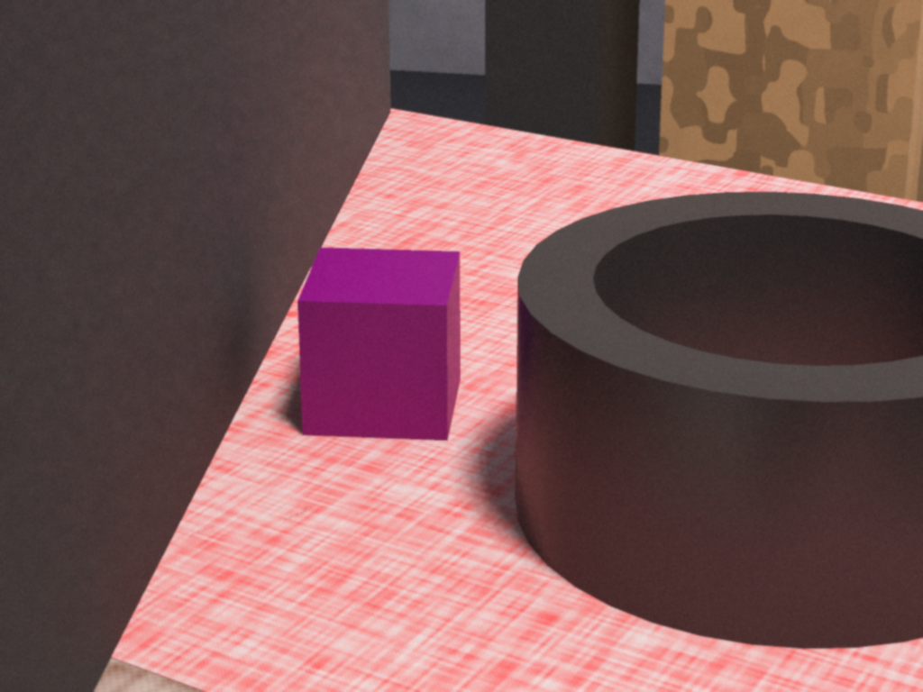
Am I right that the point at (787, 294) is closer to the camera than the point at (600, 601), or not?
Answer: No.
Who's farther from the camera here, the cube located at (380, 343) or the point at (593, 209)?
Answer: The point at (593, 209).
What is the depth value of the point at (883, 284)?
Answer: 40.5 cm.
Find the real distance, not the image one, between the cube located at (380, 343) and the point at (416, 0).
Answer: 321.5 cm.
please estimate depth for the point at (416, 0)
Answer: 356.4 cm.
